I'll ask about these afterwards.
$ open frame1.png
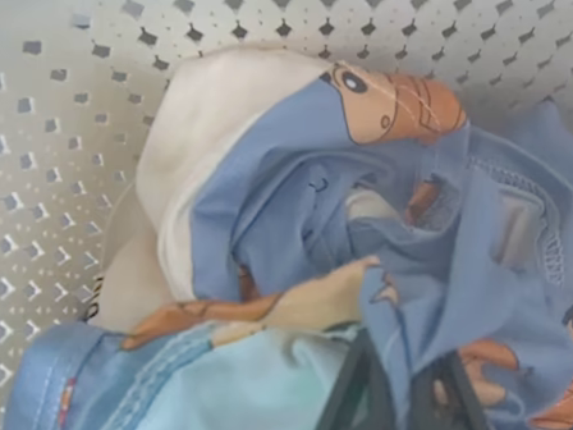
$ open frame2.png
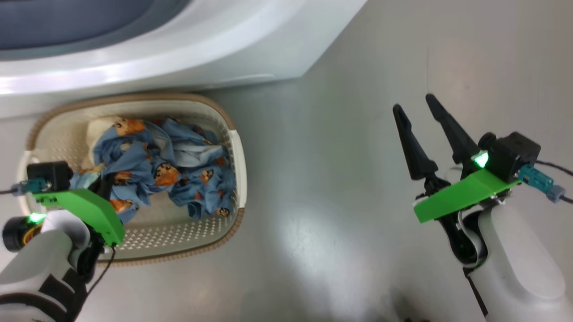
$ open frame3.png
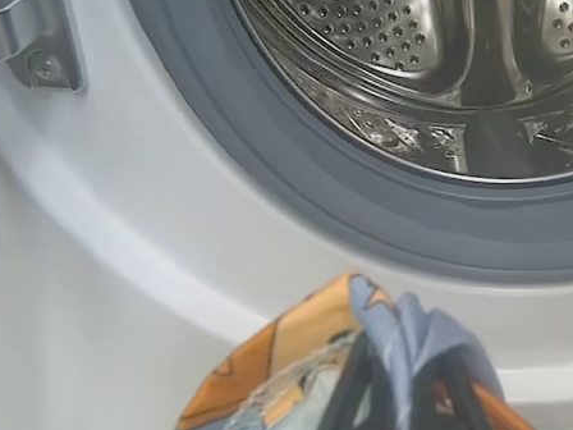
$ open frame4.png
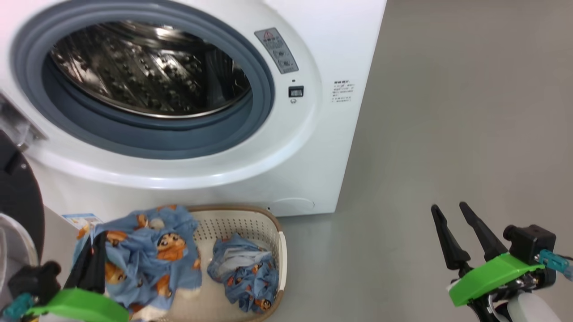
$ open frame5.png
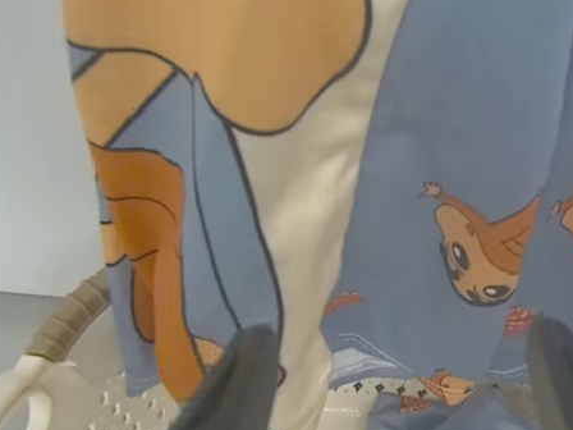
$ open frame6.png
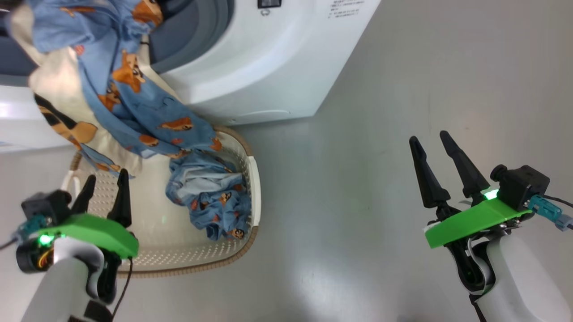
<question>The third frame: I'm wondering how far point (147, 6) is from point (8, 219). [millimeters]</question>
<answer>116</answer>
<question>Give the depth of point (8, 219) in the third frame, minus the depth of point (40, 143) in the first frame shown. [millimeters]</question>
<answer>122</answer>
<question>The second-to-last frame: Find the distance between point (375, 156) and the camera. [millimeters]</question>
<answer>145</answer>
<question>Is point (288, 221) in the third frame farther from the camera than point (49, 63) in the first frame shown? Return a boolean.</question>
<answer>true</answer>
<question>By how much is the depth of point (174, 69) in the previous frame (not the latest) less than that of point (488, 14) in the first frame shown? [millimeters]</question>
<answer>36</answer>
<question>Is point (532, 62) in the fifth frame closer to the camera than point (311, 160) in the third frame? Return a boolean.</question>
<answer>true</answer>
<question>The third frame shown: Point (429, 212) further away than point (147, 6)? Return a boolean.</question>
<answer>true</answer>
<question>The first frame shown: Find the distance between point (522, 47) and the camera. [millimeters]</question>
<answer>164</answer>
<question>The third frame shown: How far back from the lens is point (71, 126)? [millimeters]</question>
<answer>272</answer>
